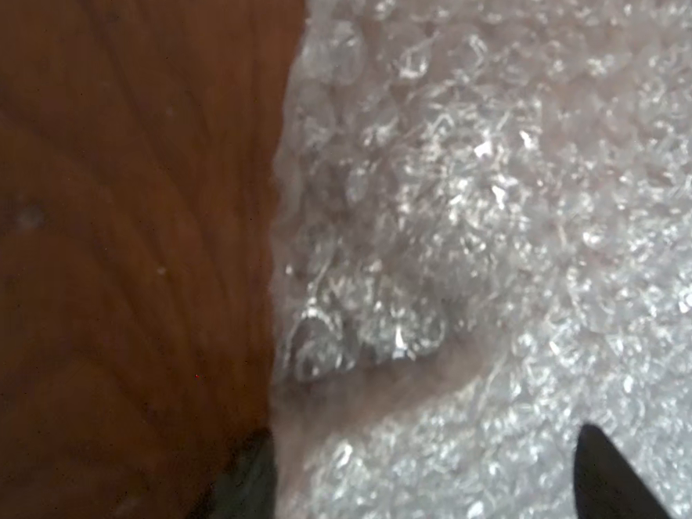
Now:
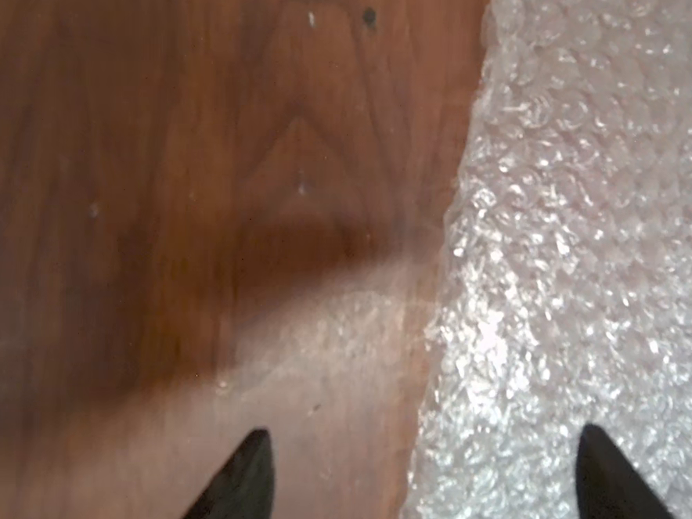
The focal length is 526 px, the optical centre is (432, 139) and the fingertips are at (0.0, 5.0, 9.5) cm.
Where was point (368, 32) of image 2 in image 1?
out of view
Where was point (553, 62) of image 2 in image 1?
out of view
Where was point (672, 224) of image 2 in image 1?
[632, 191]
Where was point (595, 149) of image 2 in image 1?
[508, 106]
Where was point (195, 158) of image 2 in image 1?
out of view
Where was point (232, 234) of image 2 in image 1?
out of view
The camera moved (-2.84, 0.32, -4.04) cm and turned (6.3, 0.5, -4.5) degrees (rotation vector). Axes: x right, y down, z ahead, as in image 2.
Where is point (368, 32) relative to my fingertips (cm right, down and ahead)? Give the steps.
Same point in image 1: out of view, so can't triangulate
Estimated depth ≈ 10.7 cm
Right of the camera ≈ -1.3 cm
Down from the camera ≈ -2.0 cm
Offset = (right, down, depth) - fingertips = (-1.3, -2.0, 10.7) - (0.0, 5.0, 9.5) = (-1.3, -7.0, 1.2) cm
Would closing now pinch that exact spot? no
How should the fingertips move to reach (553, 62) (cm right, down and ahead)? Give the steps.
Same point in image 1: out of view, so can't triangulate
Estimated depth ≈ 12.5 cm
Right of the camera = (x - centre x) × depth / focal length = (553 - 432) × 12.5 / 526 = 2.9 cm
Down from the camera = (y - centre y) × depth / focal length = (62 - 139) × 12.5 / 526 = -1.8 cm
Offset = (right, down, depth) - fingertips = (2.9, -1.8, 12.5) - (0.0, 5.0, 9.5) = (2.9, -6.8, 3.0) cm
Would closing now pinch that exact spot? no
